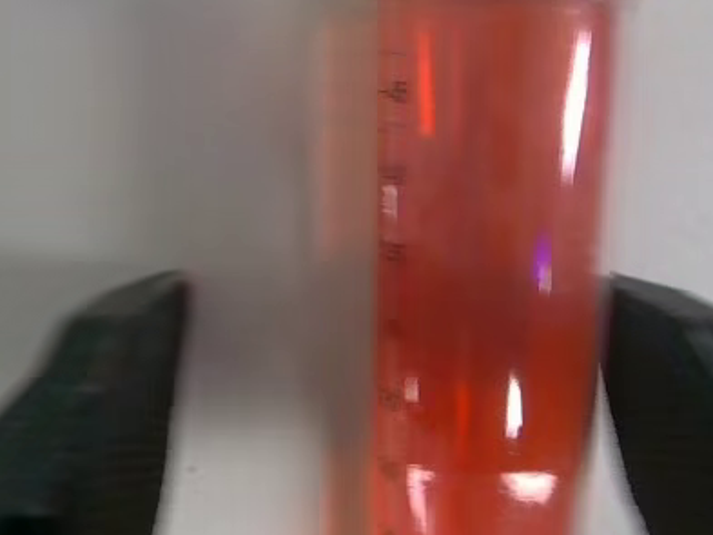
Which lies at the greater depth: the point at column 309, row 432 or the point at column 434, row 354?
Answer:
the point at column 309, row 432
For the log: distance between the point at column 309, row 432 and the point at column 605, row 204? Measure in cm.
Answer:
5.5 centimetres
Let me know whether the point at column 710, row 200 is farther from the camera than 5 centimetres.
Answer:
yes
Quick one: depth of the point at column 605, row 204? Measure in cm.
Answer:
10.5 centimetres
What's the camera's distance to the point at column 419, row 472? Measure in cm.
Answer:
9.3 centimetres
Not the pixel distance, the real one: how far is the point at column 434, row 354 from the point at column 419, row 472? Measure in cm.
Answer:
1.6 centimetres
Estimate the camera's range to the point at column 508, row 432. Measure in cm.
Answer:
8.9 centimetres
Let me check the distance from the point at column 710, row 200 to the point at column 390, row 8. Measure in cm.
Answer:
5.8 centimetres
